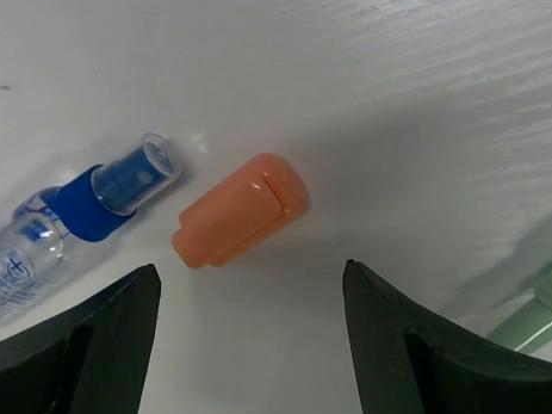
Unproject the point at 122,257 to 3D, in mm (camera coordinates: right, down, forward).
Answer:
(-61, 20, 186)

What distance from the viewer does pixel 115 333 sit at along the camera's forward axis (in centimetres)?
10.5

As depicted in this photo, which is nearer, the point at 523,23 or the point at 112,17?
the point at 523,23

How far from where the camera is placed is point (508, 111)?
0.136 metres

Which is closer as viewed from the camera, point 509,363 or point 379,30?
point 509,363

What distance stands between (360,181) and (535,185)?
0.051 m

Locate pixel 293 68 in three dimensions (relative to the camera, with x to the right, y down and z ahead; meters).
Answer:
(0.006, -0.043, 0.149)

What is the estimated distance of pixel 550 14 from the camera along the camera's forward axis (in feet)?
0.418

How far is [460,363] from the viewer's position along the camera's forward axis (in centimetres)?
7.2

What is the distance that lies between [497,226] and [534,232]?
0.011 meters

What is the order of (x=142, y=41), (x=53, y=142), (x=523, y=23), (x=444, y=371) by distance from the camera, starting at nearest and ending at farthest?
(x=444, y=371) < (x=523, y=23) < (x=142, y=41) < (x=53, y=142)

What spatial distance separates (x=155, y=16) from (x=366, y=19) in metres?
0.069

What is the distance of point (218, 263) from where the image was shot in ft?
0.533

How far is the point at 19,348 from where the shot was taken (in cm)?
8.2

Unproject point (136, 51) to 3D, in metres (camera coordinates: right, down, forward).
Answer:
(-0.048, -0.053, 0.160)

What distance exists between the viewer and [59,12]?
0.164 meters

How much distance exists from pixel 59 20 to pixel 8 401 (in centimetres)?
14.4

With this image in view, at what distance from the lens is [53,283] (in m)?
0.176

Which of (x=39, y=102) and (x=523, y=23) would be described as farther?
(x=39, y=102)

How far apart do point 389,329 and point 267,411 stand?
0.112 metres

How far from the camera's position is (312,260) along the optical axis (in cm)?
16.5

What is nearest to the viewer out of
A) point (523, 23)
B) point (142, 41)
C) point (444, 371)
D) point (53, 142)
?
point (444, 371)

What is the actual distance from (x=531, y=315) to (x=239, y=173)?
0.098m
